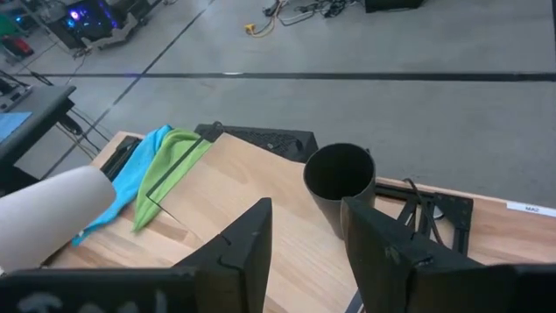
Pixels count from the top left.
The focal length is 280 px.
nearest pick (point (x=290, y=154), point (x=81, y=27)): point (x=290, y=154)
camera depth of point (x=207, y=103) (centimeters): 261
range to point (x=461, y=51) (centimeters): 193
